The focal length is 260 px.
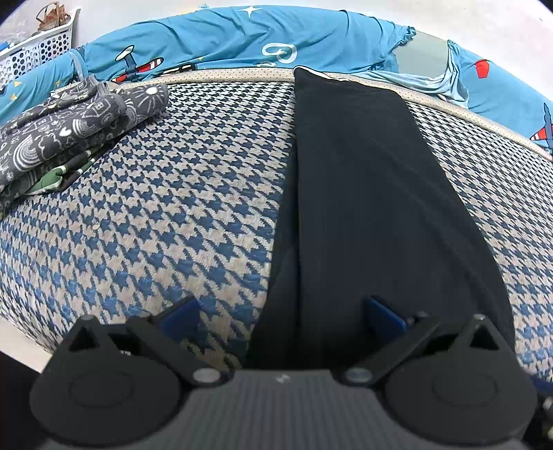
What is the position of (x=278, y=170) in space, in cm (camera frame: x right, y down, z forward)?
(-0.4, -6.9, 25.7)

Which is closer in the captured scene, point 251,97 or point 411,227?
point 411,227

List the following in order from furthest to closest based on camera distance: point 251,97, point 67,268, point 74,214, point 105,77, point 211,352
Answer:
point 105,77 > point 251,97 > point 74,214 > point 67,268 > point 211,352

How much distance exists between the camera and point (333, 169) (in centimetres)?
22.3

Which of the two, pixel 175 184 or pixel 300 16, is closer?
pixel 175 184

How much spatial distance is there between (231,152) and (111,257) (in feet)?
0.57

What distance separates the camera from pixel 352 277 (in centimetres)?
16.4

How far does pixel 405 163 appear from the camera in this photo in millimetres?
246

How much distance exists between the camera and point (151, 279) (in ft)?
0.54

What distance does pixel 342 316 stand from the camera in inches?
5.80

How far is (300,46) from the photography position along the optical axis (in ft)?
1.40

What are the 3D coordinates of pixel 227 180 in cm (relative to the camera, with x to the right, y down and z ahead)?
(-5.3, -5.5, 24.0)

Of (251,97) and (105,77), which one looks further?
(105,77)

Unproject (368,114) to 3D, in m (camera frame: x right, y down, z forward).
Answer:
(0.117, -0.168, 0.307)

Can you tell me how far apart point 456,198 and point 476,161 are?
0.524 ft

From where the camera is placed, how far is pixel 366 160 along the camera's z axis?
0.24m

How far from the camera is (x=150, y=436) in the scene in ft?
0.12

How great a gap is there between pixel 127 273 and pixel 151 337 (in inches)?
4.66

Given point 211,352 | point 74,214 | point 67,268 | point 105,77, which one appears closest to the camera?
point 211,352

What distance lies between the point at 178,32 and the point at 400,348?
0.67 metres

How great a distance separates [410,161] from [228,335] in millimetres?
249

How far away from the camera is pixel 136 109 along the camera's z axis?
28.0 centimetres

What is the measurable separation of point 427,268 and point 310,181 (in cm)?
11.6
